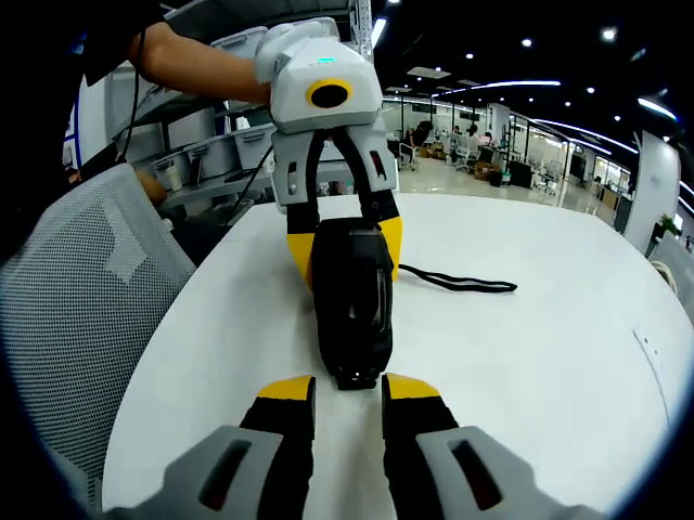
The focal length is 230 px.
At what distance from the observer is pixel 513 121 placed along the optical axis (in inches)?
150.34

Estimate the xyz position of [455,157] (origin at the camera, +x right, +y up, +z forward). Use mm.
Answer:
(2367, 2494, 4351)

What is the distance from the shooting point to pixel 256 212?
1.359 ft

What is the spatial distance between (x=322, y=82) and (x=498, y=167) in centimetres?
491.2

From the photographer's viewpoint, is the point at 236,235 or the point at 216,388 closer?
the point at 216,388

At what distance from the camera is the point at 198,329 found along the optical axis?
17.3 centimetres

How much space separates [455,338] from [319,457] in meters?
0.129

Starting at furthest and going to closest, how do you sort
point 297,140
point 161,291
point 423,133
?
1. point 423,133
2. point 161,291
3. point 297,140

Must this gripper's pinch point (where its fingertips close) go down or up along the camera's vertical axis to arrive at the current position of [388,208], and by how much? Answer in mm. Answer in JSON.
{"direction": "up", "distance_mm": 105}

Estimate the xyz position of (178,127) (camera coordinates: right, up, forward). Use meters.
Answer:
(-1.519, 1.240, 1.287)

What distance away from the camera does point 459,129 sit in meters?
4.711

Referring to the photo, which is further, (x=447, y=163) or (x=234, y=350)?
(x=447, y=163)

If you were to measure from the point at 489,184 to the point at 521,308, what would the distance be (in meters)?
4.578

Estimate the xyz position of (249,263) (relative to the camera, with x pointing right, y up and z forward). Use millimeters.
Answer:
(-124, 5, 262)

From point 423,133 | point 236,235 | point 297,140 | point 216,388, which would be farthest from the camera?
point 423,133

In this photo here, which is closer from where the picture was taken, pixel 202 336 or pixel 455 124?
pixel 202 336

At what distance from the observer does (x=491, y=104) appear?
3.957m

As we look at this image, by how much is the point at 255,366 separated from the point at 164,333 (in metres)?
0.118

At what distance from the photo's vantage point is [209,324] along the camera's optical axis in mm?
180

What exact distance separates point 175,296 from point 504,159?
519.5 cm

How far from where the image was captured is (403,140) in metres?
4.652

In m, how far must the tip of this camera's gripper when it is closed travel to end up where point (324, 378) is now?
0.029

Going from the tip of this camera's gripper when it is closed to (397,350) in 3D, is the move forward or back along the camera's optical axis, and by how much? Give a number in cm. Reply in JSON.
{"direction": "forward", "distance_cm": 3.1}

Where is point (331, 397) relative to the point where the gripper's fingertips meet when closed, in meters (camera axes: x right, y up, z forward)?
(-0.017, -0.020, 0.003)

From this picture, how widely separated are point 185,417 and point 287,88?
22.8cm

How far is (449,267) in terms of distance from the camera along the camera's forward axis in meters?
0.237

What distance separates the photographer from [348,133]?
15.3cm
